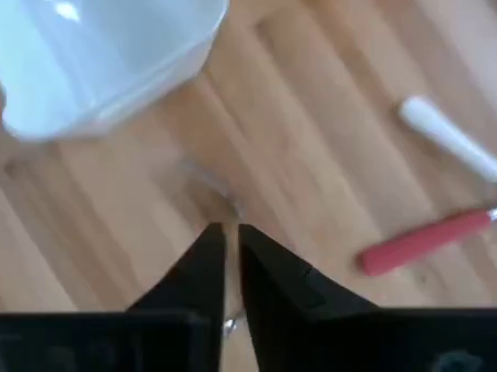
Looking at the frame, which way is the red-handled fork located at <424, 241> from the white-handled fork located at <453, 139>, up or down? down
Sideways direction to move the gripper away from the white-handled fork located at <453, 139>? left
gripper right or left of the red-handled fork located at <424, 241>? left
